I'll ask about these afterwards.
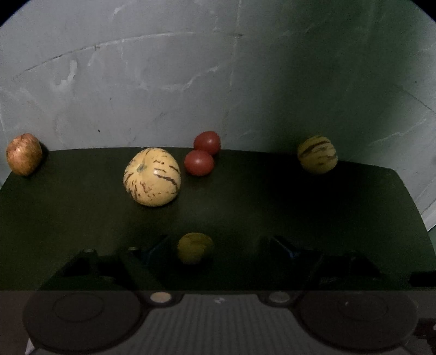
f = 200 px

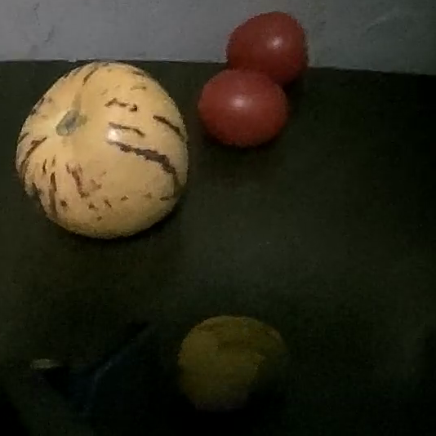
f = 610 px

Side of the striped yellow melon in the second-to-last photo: left.
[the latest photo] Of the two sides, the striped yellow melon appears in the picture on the left.
